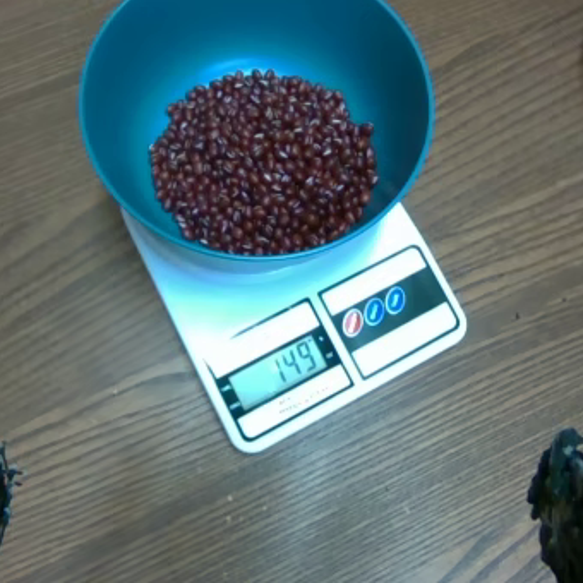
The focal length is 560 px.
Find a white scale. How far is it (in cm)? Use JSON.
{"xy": [302, 333], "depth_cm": 31.8}
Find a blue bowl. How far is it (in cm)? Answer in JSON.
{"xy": [218, 19], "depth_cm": 31.4}
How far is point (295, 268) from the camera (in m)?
0.33
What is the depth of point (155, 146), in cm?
31.9
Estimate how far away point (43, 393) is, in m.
0.32
